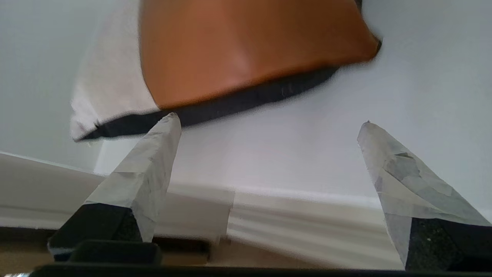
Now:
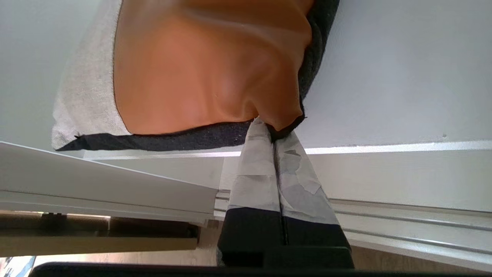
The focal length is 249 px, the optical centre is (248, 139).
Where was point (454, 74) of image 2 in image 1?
out of view
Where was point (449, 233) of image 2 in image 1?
out of view
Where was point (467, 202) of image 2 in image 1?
out of view
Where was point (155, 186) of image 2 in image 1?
[168, 201]
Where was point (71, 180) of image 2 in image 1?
[80, 195]
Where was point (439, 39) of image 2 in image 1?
out of view
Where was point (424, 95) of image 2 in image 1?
out of view
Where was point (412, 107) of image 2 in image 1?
out of view
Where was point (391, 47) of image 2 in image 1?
out of view
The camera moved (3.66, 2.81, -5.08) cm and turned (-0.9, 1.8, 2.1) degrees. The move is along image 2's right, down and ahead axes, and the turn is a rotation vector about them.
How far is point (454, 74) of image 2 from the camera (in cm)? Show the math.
In image 1: out of view, so can't triangulate
Depth ≈ 16.2 cm
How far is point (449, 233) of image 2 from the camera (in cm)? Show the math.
In image 1: out of view, so can't triangulate
Depth ≈ 45.3 cm
